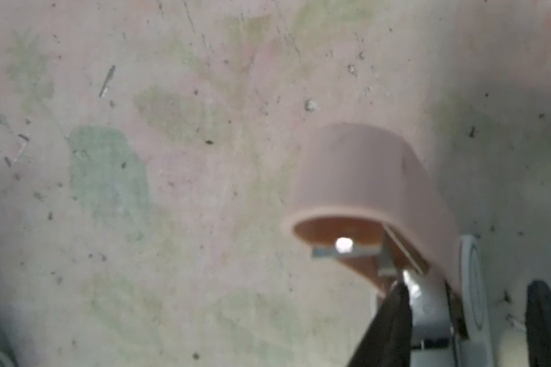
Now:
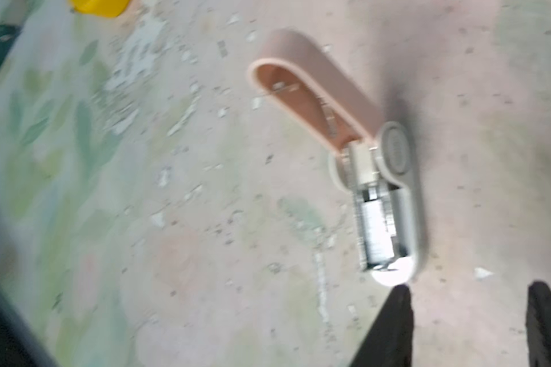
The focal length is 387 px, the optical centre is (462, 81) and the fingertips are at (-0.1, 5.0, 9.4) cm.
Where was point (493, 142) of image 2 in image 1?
[99, 311]
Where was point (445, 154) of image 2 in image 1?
[54, 349]
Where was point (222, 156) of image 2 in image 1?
out of view
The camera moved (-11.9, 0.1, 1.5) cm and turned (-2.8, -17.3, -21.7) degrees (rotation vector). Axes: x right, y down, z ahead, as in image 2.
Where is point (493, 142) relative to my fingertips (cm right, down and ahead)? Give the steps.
Match in image 1: (99, 311)
Lens distortion: small
With the camera's turn undone = (99, 311) rotated by (2.8, 17.3, 21.7) degrees = (237, 145)
Disparity in x = 237 - 493 = -256 px
Pixels from centre = 237 - 462 = -225 px
Depth = (focal length * move right - pixels from centre * move ahead) / disparity = (387 * (-11.9) - (-225) * 1.5) / (-256) = (-4605.3 - (-337.5)) / (-256) = -4267.8 / (-256) = 16.7 cm
Right of the camera ~ 1.3 cm
Down from the camera ~ 2.4 cm
Offset = (right, down, depth) - fingertips = (1.3, 2.4, 16.7) - (-0.1, 5.0, 9.4) = (1.4, -2.6, 7.3) cm
Between the fingers? no
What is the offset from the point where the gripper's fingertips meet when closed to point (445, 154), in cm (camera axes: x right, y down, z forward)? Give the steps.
Match in image 1: (54, 349)
Lens distortion: small
With the camera's turn undone = (54, 349) rotated by (2.8, 17.3, 21.7) degrees = (204, 157)
Disparity in x = 204 - 445 = -241 px
Pixels from centre = 204 - 462 = -258 px
Depth = (focal length * move right - pixels from centre * move ahead) / disparity = (387 * (-11.9) - (-258) * 1.5) / (-241) = (-4605.3 - (-387)) / (-241) = -4218.3 / (-241) = 17.5 cm
Right of the camera ~ -0.8 cm
Down from the camera ~ 3.1 cm
Offset = (right, down, depth) - fingertips = (-0.8, 3.1, 17.5) - (-0.1, 5.0, 9.4) = (-0.7, -1.9, 8.1) cm
Between the fingers? no
